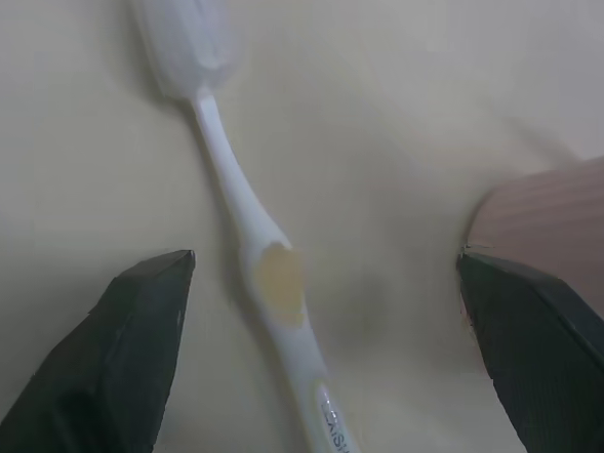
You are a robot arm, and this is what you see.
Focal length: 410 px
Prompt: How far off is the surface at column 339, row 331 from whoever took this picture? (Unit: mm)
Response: approx. 115 millimeters

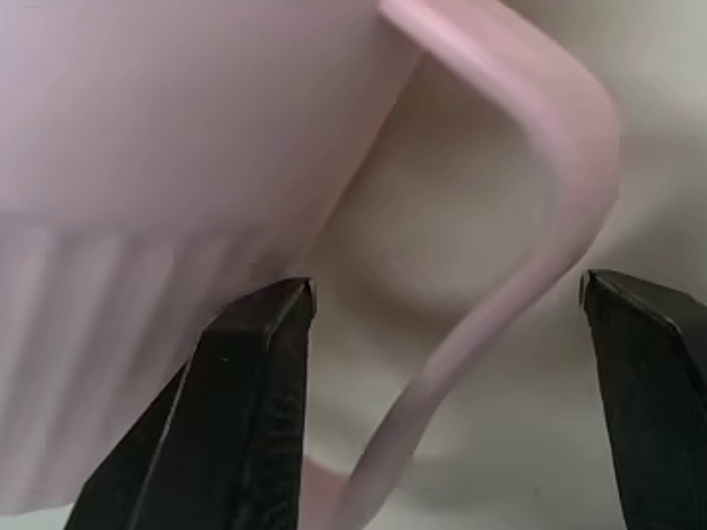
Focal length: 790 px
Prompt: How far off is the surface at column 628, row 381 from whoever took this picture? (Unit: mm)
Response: approx. 82 millimeters

